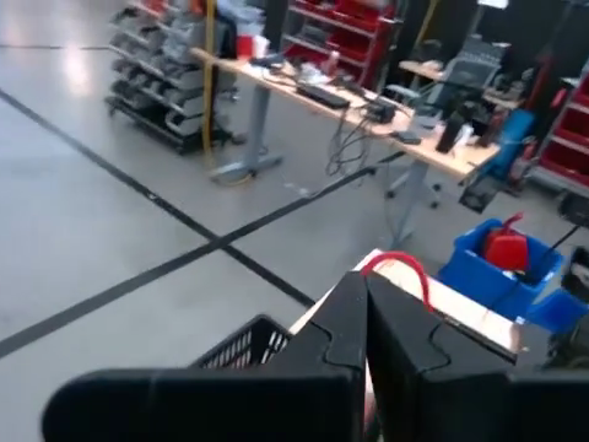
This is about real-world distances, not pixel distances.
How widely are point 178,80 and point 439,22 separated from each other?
2.791 meters

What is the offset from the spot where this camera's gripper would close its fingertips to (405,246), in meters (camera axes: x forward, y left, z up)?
(2.442, -0.710, -0.145)

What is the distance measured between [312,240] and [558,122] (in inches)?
107.56

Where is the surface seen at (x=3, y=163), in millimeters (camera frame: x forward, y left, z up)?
(2413, 1664, 327)

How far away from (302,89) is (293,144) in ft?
4.695

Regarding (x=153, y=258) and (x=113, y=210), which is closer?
(x=153, y=258)

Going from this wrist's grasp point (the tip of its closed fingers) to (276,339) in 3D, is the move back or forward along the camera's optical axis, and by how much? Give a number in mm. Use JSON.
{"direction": "forward", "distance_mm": 267}

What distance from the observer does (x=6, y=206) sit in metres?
2.098

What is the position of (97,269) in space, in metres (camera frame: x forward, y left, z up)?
(1.851, 0.877, -0.218)

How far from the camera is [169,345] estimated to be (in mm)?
1568

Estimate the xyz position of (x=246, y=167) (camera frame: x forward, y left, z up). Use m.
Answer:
(2.834, 0.333, 0.374)

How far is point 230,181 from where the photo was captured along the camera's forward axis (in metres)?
2.771

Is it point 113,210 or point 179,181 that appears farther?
point 179,181

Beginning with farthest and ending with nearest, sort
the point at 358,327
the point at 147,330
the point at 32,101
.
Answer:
1. the point at 32,101
2. the point at 147,330
3. the point at 358,327

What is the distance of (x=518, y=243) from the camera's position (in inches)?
78.77

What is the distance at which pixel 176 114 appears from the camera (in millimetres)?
2820

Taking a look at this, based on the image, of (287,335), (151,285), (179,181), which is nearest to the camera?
(287,335)

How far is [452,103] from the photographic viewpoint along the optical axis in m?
2.136

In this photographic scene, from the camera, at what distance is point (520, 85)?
11.045 ft

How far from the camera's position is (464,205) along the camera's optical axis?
323.8 cm

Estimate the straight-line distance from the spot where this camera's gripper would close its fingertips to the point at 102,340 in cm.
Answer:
167.1

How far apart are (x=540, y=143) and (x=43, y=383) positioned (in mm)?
4057

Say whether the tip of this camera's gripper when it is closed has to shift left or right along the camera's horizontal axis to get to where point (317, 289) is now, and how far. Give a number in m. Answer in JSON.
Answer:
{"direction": "right", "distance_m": 0.098}

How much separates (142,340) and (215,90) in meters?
1.772

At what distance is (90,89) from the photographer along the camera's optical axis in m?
3.672

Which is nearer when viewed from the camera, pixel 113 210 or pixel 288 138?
pixel 113 210

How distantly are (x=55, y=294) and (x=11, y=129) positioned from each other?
1648 mm
